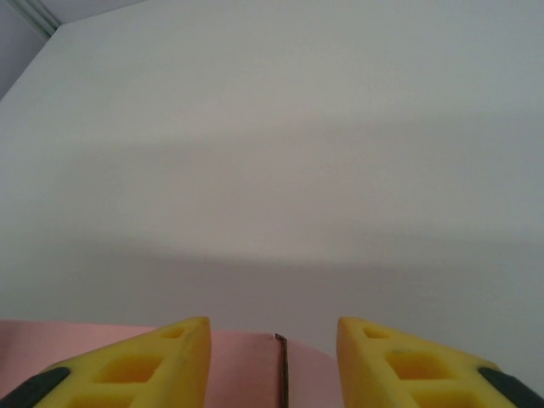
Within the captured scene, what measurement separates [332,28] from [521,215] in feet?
0.80

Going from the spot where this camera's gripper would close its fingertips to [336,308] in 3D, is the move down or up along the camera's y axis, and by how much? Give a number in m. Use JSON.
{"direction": "down", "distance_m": 0.027}

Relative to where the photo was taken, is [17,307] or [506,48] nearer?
[506,48]

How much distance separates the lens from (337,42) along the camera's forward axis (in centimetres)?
31.7

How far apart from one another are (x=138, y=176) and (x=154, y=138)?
0.05 meters

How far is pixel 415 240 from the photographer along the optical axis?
202 mm

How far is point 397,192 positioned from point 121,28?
52.1cm

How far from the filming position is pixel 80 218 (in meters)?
0.33

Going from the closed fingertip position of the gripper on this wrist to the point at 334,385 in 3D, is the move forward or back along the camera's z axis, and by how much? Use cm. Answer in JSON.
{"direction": "forward", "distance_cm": 8.5}

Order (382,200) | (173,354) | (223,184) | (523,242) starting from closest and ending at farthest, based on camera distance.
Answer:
(173,354) → (523,242) → (382,200) → (223,184)

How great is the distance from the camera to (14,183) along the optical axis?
0.41m

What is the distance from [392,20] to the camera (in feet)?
1.00

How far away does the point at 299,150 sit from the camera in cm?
26.9

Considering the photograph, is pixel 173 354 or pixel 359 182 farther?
pixel 359 182

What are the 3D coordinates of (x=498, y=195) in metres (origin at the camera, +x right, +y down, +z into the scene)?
(0.134, -0.005, 0.197)

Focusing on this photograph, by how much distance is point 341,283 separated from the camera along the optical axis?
20.6cm

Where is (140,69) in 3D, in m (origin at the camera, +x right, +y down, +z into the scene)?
(-0.174, -0.176, 0.433)

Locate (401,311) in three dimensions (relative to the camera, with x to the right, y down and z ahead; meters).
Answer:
(0.072, 0.061, 0.186)

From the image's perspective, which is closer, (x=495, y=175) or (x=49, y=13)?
(x=495, y=175)

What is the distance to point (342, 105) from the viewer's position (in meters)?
0.28

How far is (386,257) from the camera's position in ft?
0.67

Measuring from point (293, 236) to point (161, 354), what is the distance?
0.17 metres

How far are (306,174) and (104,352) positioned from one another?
0.20 meters

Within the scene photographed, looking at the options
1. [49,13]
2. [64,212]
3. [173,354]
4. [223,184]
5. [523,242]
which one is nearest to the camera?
[173,354]

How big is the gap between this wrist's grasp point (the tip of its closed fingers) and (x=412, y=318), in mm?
120

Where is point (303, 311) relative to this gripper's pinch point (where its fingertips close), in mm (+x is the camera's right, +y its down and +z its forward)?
(17, 31, 112)

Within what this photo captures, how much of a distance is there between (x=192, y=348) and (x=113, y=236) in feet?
0.85
